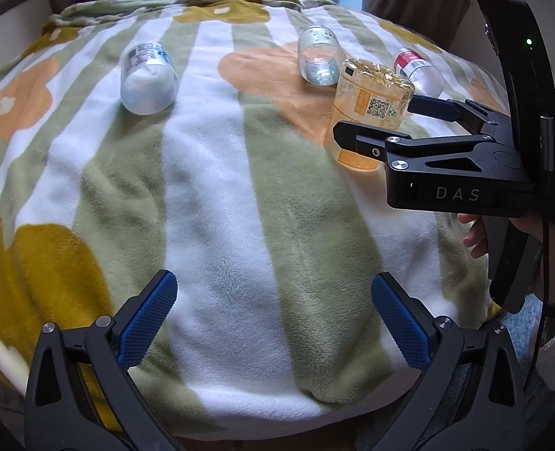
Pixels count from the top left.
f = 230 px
the spot at (292, 76) camera distance (mm): 250
the spot at (458, 155) camera distance (mm): 78
the spot at (355, 301) camera distance (mm): 132
